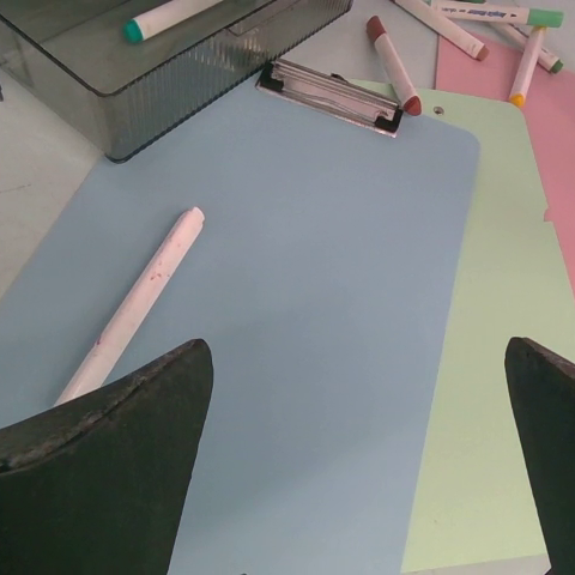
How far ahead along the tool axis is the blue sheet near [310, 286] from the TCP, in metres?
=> Around 0.102m
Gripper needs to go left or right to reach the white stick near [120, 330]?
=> Left
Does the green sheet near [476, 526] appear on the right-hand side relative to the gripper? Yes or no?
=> Yes
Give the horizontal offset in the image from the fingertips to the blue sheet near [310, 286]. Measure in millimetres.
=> Left: 26mm
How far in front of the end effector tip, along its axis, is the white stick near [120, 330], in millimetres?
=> Around 58mm
